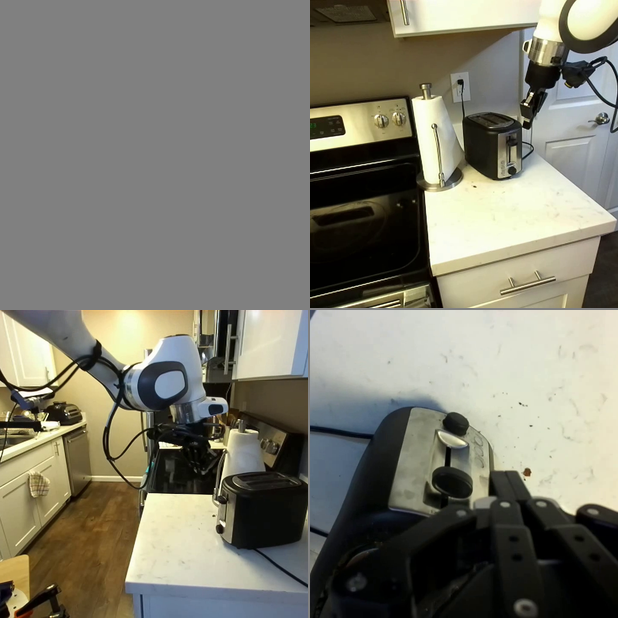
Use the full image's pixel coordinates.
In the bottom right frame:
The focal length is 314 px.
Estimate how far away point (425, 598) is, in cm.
10.4
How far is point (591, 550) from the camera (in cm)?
9.2
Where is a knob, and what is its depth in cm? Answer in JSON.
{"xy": [455, 423], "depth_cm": 33.5}
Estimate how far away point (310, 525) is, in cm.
50.8
